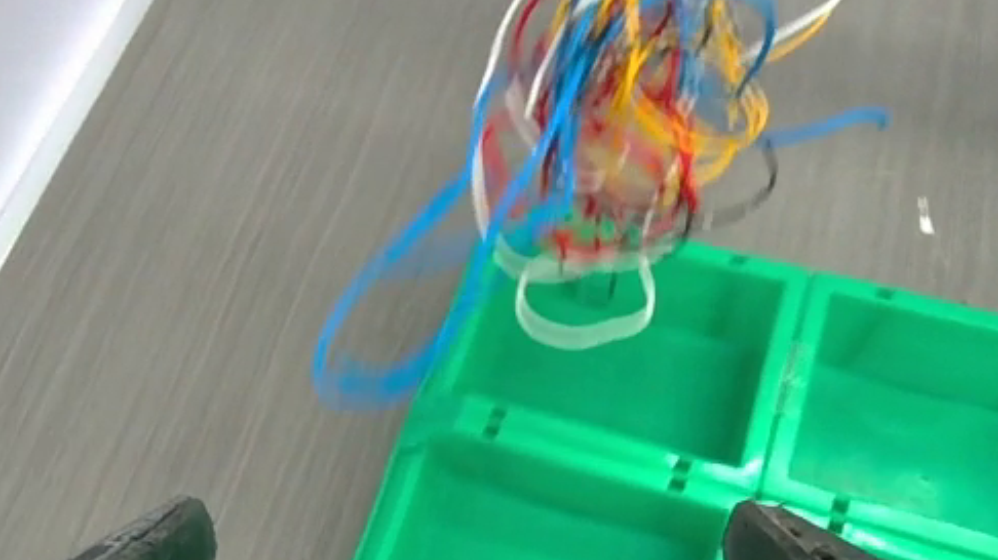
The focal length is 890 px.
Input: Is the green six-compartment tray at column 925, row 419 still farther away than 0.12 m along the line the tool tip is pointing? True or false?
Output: true
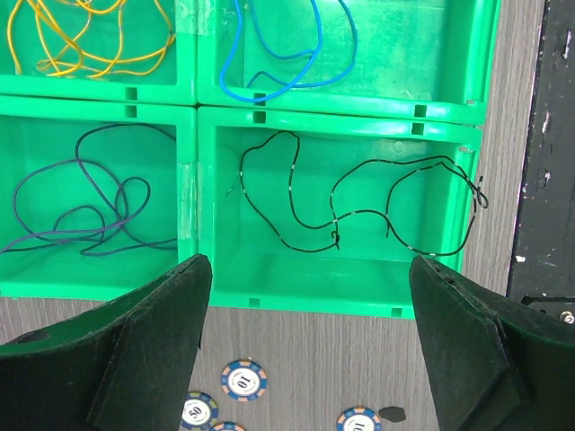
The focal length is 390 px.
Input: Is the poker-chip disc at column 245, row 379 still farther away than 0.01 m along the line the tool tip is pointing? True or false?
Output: true
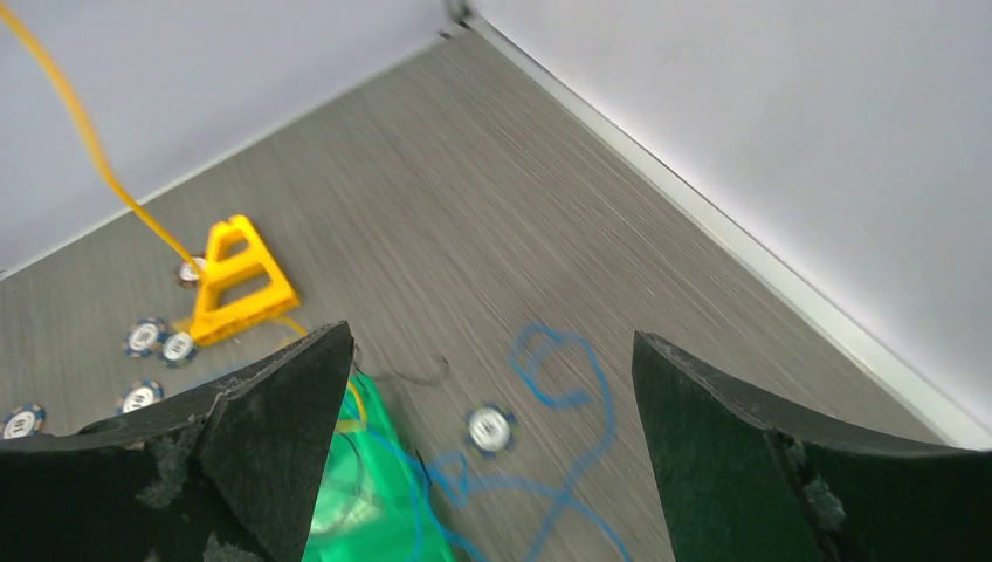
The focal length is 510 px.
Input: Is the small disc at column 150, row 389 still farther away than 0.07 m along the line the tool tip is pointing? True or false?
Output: true
